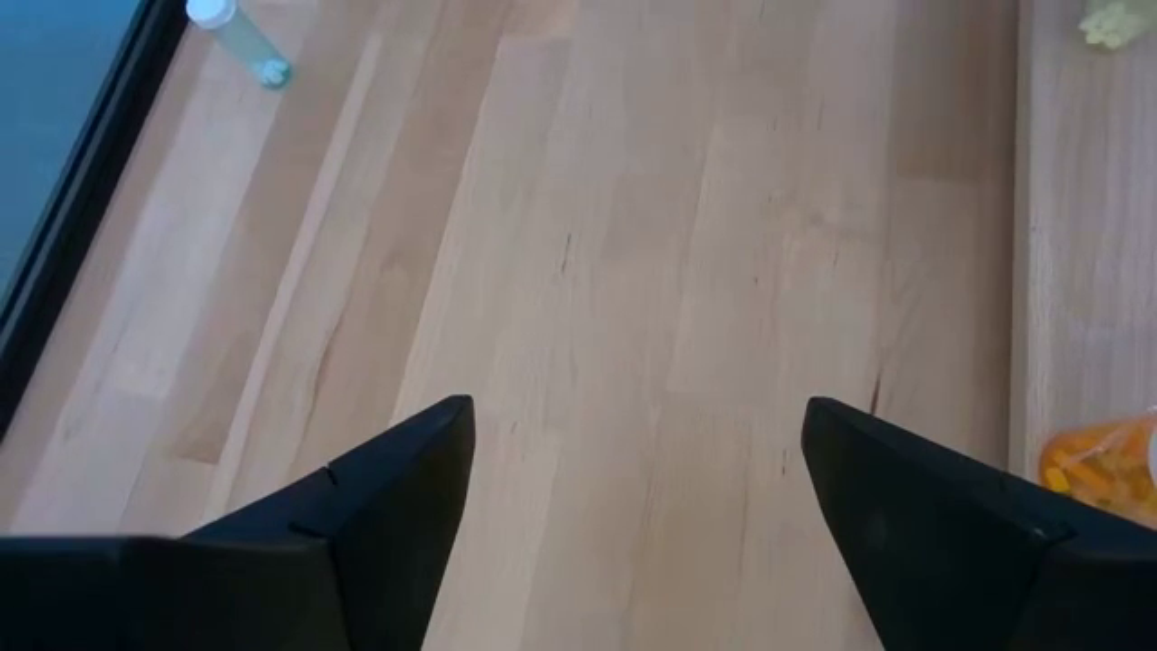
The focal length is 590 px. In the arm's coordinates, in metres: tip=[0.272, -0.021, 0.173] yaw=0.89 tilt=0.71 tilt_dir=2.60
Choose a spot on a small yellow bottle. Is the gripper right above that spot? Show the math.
Small yellow bottle: at (1098, 460)
Spot straight below the gripper: (653, 502)
Error right in the picture: about 0.164 m
Error up in the picture: about 0.008 m
Picture right, in the arm's axes = (cos(yaw), sin(yaw)) = (cos(0.89), sin(0.89)) = (0.629, 0.777)
Picture up, in the arm's axes = (-sin(yaw), cos(yaw)) = (-0.777, 0.629)
Move = error right * picture right + error up * picture up = 0.164 * (0.629, 0.777) + 0.008 * (-0.777, 0.629) = (0.097, 0.132) m
Target = tip + move = (0.272, -0.021) + (0.097, 0.132) = (0.369, 0.111) m
Distance to move = sqrt(0.097^2 + 0.132^2) = 0.164 m
Lined up (within 0.02 m)? 0.164 >= 0.02, so no
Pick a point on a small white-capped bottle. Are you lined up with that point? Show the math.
Small white-capped bottle: at (272, 64)
Spot straight below the gripper: (653, 502)
Error right in the picture: about -0.235 m
Error up in the picture: about 0.276 m
Picture right, in the arm's axes = (cos(yaw), sin(yaw)) = (cos(0.89), sin(0.89)) = (0.629, 0.777)
Picture up, in the arm's axes = (-sin(yaw), cos(yaw)) = (-0.777, 0.629)
Move = error right * picture right + error up * picture up = -0.235 * (0.629, 0.777) + 0.276 * (-0.777, 0.629) = (-0.362, -0.009) m
Target = tip + move = (0.272, -0.021) + (-0.362, -0.009) = (-0.090, -0.030) m
Distance to move = sqrt((-0.362)^2 + (-0.009)^2) = 0.362 m
Lined up (within 0.02 m)? 0.362 >= 0.02, so no
